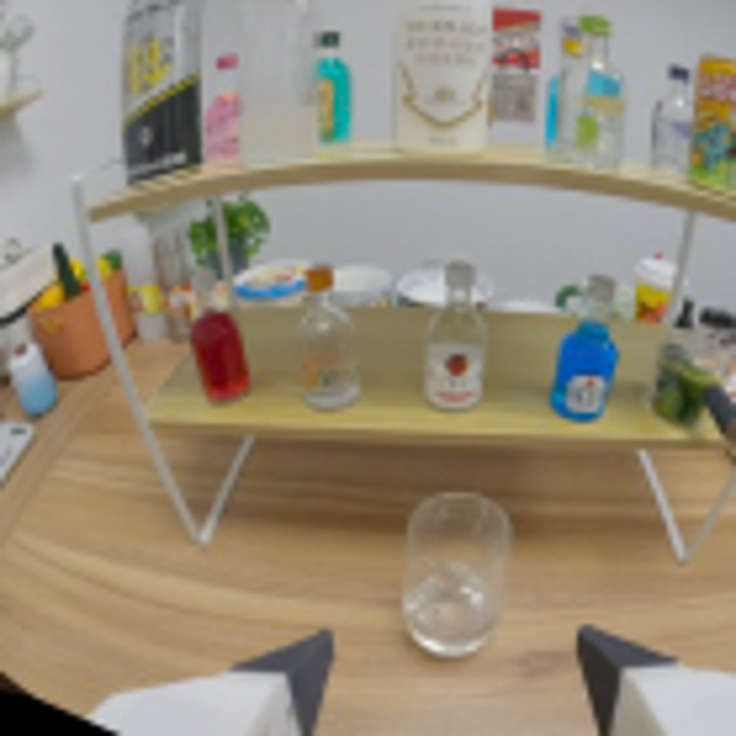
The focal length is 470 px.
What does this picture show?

A two-tier shelf of bottles stands on a wooden surface, with a clear glass in front of it and two gripper fingers at the bottom edge.

The point at 203,442 farther than the wooden table at 172,590 by? Measure in metres. Just the number.

0.185

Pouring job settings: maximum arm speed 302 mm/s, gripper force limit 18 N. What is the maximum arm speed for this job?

302 mm/s

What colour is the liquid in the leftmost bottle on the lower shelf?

Red

Which is closer to where the photo was taken from, the point at 92,463 or the point at 600,172?

point at 600,172

how far is it the wooden table at 172,590 to the point at 600,172
Measure in metres. Just the number.

0.461

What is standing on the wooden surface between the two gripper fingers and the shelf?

A clear drinking glass

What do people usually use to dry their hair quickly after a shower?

A hair dryer

